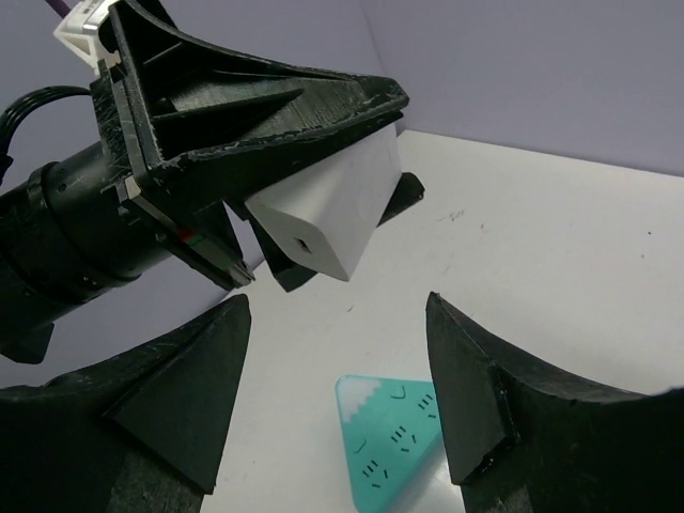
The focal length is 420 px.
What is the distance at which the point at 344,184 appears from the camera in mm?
144

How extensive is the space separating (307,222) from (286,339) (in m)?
0.48

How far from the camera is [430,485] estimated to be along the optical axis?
402mm

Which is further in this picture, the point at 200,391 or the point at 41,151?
the point at 41,151

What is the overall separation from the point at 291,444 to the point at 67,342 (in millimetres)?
343

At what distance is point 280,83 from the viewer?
148mm

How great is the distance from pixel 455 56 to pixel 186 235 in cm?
61.8

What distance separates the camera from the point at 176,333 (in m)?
0.11

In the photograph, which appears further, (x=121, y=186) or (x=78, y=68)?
(x=78, y=68)

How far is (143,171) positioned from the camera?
122 millimetres

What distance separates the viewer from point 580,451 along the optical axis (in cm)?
5.2

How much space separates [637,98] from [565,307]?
10.62 inches

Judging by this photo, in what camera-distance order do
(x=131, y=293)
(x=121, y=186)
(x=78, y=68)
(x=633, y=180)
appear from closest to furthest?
(x=121, y=186)
(x=78, y=68)
(x=633, y=180)
(x=131, y=293)

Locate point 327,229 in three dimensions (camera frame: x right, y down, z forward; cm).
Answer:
(-0.8, -0.8, 14.2)

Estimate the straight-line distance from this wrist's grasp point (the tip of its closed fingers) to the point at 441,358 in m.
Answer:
0.04

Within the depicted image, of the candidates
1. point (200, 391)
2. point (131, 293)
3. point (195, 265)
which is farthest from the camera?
point (131, 293)

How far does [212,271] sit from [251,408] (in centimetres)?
42.5

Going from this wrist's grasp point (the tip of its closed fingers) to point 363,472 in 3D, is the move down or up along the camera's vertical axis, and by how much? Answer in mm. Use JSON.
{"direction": "down", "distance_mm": 191}

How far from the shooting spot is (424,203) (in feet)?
2.25

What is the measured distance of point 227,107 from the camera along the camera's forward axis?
13.9cm

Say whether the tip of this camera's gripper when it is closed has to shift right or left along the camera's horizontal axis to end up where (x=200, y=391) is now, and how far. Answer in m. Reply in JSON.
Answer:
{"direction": "left", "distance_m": 0.032}

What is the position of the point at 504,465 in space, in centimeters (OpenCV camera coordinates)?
(2.7, 3.7, 7.3)

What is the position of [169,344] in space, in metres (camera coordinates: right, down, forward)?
(-0.043, 0.021, 0.098)

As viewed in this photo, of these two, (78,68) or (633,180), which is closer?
(78,68)

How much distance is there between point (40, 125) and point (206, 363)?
20.26 inches

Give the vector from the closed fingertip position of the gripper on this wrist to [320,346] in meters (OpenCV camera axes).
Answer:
(-0.036, 0.106, 0.419)

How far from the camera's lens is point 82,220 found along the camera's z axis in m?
0.16
